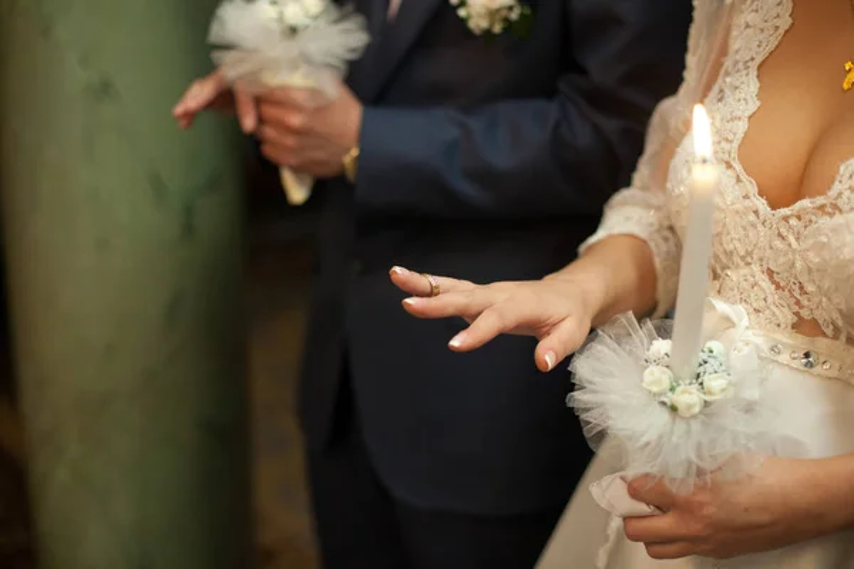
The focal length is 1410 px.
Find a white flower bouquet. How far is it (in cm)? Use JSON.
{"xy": [673, 403], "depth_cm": 99.8}
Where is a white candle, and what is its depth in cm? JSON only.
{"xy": [695, 251], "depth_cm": 94.3}
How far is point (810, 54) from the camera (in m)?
1.177
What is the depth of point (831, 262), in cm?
109.2
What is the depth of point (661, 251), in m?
1.321
